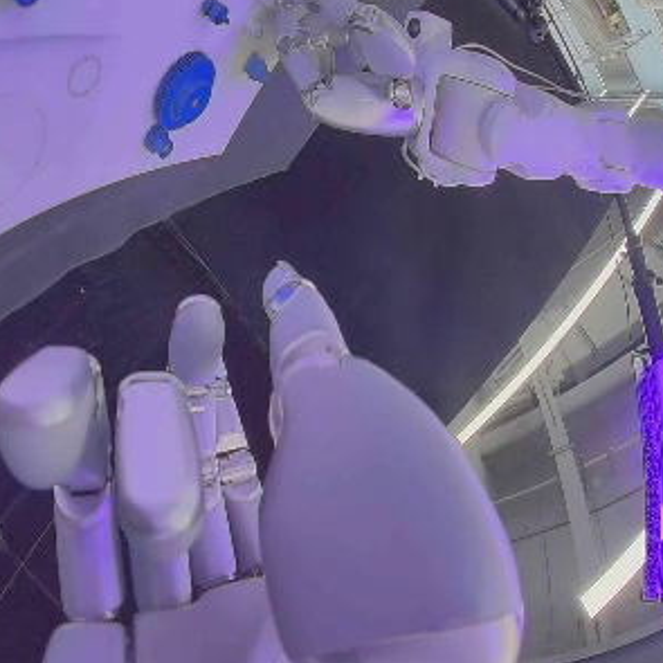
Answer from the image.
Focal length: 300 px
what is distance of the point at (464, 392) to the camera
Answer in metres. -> ~1.275 metres
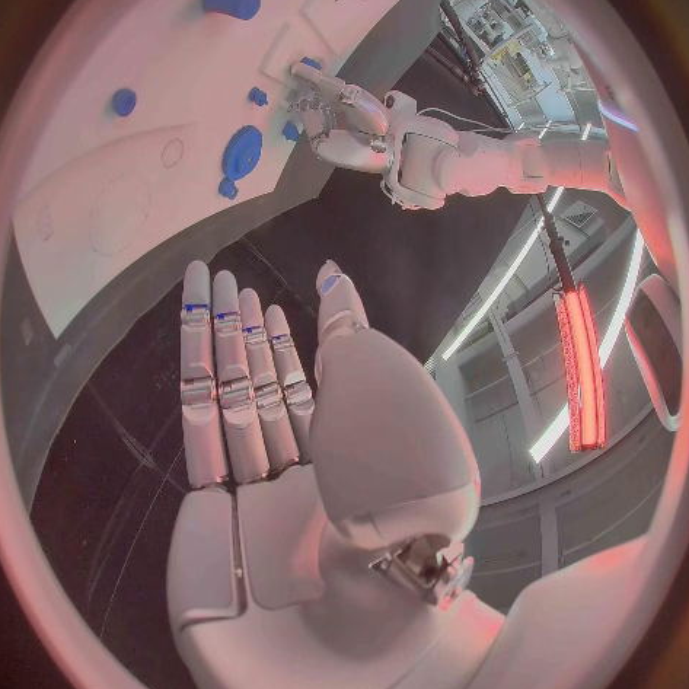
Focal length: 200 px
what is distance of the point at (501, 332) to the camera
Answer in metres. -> ~2.012 metres
